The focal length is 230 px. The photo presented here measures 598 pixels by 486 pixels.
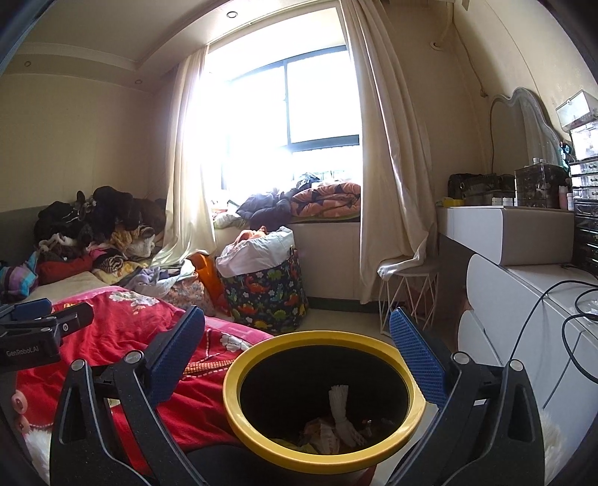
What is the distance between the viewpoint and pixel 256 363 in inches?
12.48

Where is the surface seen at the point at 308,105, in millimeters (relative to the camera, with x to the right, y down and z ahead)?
(119, -1515, 2153)

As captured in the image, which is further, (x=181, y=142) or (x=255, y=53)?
(x=255, y=53)

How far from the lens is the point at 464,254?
3.717 feet

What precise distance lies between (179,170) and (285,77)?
1651 millimetres

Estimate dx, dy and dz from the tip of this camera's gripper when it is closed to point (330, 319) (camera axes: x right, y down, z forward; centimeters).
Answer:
(21.8, 46.4, 136.4)

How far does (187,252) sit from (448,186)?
6.416 ft

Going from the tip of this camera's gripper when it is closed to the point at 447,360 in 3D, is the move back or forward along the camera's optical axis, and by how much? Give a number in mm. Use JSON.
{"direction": "back", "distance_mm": 64}

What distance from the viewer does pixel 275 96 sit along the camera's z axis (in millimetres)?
2288

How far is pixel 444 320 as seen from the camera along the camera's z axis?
47.15 inches

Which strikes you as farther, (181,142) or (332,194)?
(181,142)

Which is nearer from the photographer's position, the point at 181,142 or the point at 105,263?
the point at 105,263

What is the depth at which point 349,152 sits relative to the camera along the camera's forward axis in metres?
2.062

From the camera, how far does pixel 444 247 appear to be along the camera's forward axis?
1.182m

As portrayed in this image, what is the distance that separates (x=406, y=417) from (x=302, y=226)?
146.4 cm

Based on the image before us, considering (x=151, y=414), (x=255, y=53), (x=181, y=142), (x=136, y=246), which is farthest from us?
(x=255, y=53)

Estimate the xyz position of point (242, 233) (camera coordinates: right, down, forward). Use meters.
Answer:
(-0.351, -0.075, 1.424)

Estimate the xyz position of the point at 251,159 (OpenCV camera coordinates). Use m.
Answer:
(-0.540, -1.009, 2.521)

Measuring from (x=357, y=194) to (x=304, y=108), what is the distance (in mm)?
1404

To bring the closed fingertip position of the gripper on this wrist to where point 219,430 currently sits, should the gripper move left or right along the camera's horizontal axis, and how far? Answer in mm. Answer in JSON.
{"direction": "left", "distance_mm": 107}

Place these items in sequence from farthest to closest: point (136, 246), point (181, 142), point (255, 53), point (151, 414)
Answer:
point (255, 53) → point (181, 142) → point (136, 246) → point (151, 414)

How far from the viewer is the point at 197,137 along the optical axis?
1802 mm

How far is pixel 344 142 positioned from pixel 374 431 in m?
2.237

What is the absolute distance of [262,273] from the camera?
1269mm

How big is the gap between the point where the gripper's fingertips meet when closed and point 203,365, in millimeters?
294

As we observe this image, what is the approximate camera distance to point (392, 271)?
1100mm

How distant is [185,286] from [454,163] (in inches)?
77.81
